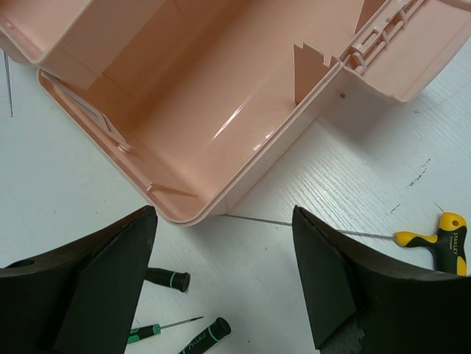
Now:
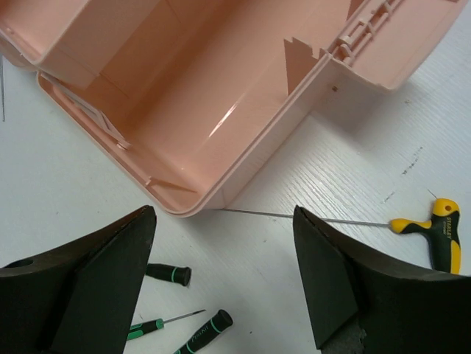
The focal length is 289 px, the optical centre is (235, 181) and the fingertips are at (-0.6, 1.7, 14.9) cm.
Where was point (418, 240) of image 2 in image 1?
[423, 254]
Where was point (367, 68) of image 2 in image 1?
[380, 78]
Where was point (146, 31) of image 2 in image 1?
[151, 29]
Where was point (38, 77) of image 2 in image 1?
[38, 74]
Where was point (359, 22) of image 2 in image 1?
[373, 30]
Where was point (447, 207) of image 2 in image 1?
[454, 222]
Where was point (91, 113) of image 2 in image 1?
[92, 114]
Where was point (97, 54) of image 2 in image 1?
[100, 55]
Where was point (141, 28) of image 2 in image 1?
[146, 26]
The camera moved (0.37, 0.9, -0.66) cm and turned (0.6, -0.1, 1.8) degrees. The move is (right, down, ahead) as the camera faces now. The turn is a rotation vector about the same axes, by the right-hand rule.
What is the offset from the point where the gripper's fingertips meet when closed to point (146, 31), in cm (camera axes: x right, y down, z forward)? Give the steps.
In image 1: (151, 29)
Lens distortion: small
Without the rotation = (151, 29) rotated by (-0.6, 0.1, -1.8) degrees = (147, 36)
Parallax in y = 36 - 31 = 5 px, too small to triangulate
Depth by eye ≈ 31.8 cm
Right of the camera ≈ -10.0 cm
Down from the camera ≈ -16.7 cm
From the fingertips = (right, down, depth) - fingertips = (-10.0, -16.7, 31.8) - (-0.6, 1.7, 14.9) = (-9.4, -18.4, 16.9) cm
Between the fingers? no
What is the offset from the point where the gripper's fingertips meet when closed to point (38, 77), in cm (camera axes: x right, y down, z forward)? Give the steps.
In image 1: (38, 74)
Lens distortion: small
Without the rotation = (38, 74) rotated by (-0.6, 0.1, -1.8) degrees = (36, 84)
Parallax in y = 84 - 77 = 7 px, too small to triangulate
Depth by eye ≈ 26.2 cm
Right of the camera ≈ -18.1 cm
Down from the camera ≈ -9.6 cm
From the fingertips = (right, down, depth) - fingertips = (-18.1, -9.6, 26.2) - (-0.6, 1.7, 14.9) = (-17.5, -11.3, 11.3) cm
Between the fingers? no
